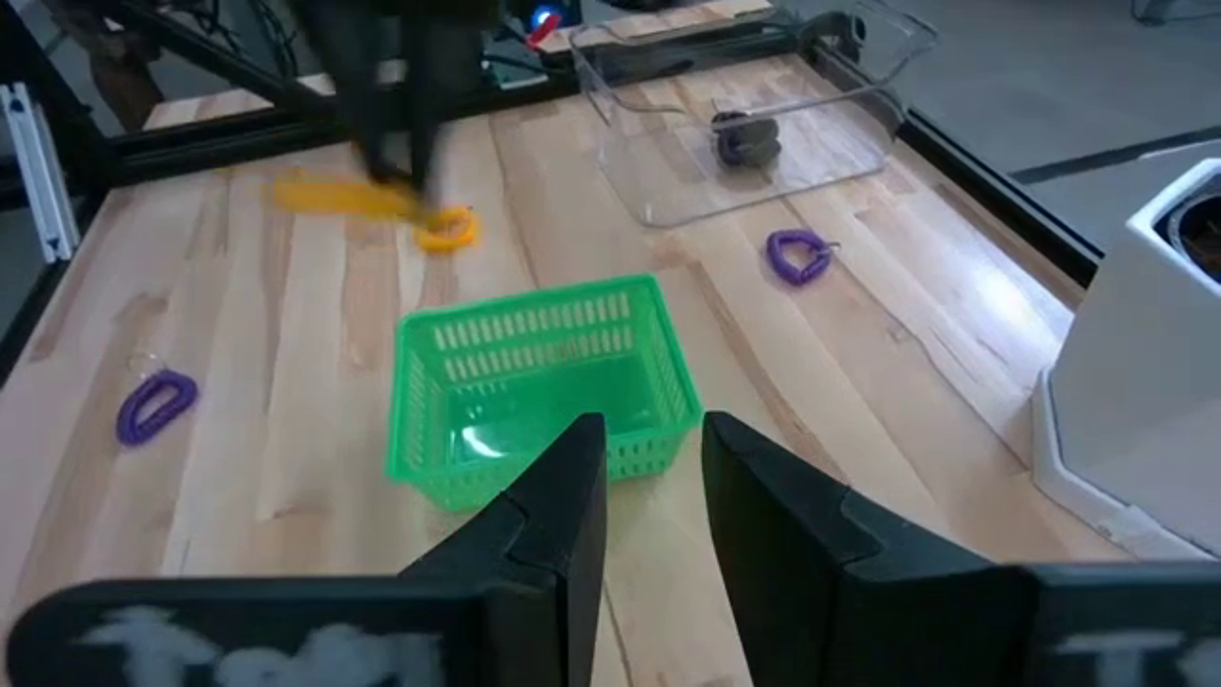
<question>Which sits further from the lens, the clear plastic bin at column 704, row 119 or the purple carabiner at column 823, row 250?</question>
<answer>The clear plastic bin</answer>
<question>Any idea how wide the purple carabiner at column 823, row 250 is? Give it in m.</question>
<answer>Approximately 0.048 metres</answer>
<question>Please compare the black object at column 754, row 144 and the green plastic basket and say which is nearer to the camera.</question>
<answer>The green plastic basket</answer>
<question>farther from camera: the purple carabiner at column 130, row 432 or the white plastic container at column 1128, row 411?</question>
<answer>The purple carabiner</answer>
